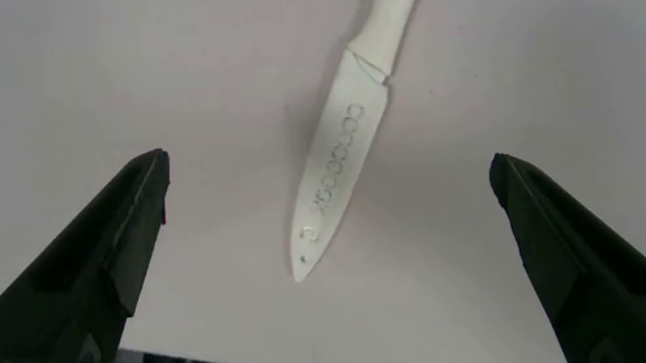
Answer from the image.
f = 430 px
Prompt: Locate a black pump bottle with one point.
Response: not in the image

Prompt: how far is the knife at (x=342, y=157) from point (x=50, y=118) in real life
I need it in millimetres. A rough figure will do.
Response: ~160 mm

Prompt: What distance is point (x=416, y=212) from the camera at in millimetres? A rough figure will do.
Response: ~216 mm

